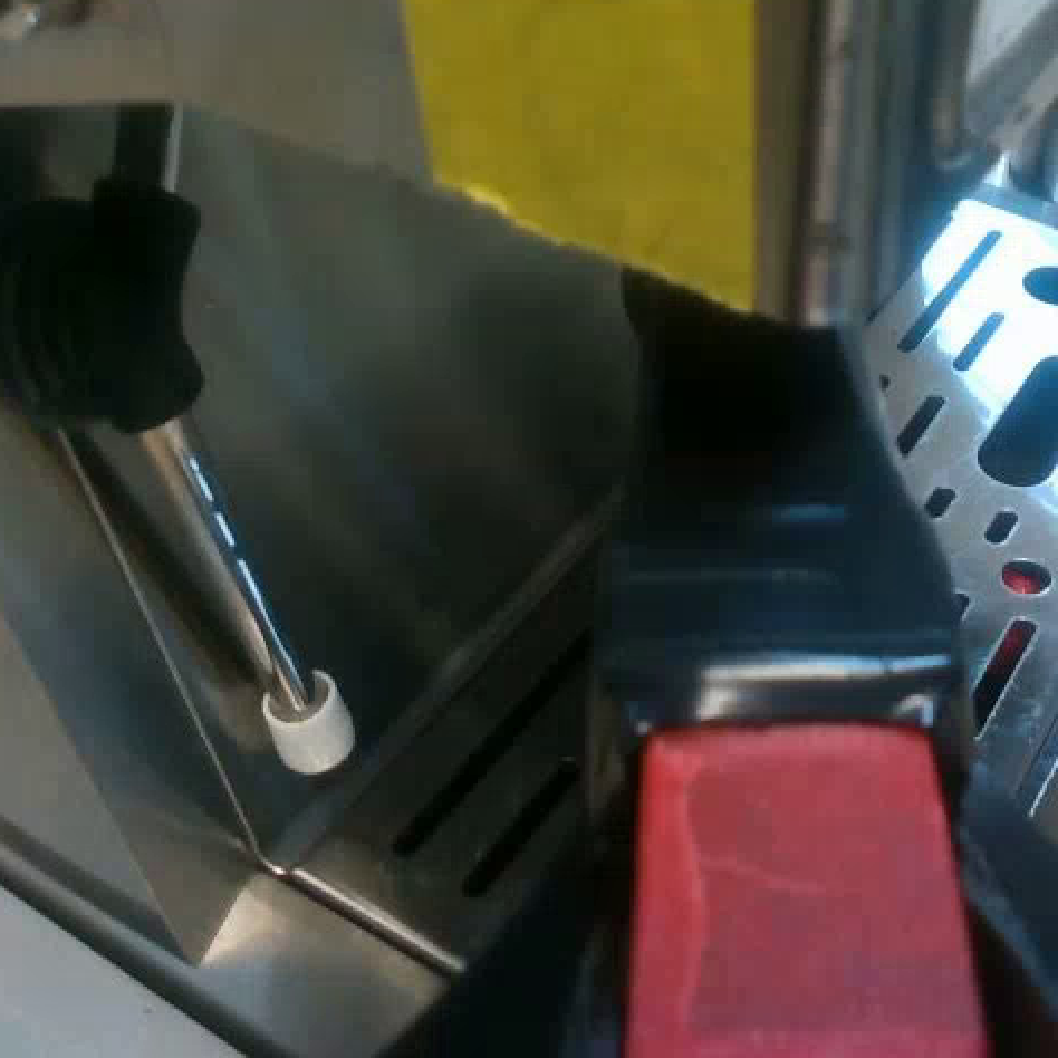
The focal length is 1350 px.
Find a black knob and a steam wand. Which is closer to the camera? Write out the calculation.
Black knob: at (99, 300), depth ≈ 16.2 cm
Steam wand: at (222, 568), depth ≈ 20.6 cm
Depths: 16.2 < 20.6
Closer: black knob
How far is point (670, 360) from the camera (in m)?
0.11
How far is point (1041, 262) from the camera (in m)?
0.40
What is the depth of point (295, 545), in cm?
22.5
